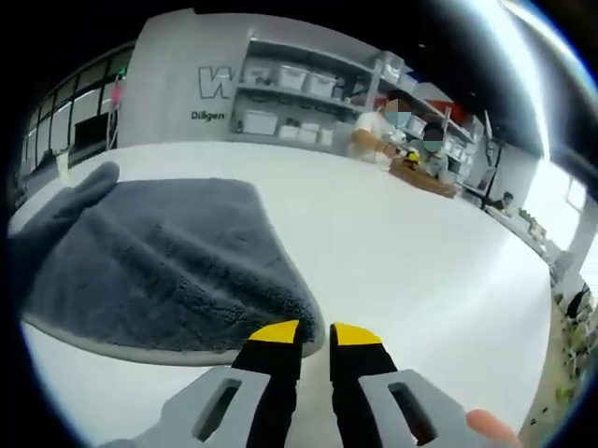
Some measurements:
From the lens, pixel (409, 252) is about 25 cm away.
From the lens, pixel (263, 287) is about 13 cm away.
The camera sees pixel (395, 75) at a depth of 181 cm.
The picture puts pixel (384, 200) at a depth of 45 cm.
The depth at pixel (319, 322) is 12 cm.
The actual distance between pixel (319, 322) and pixel (409, 252) is close to 19 cm.
Pixel (239, 366) appears at a camera distance of 6 cm.
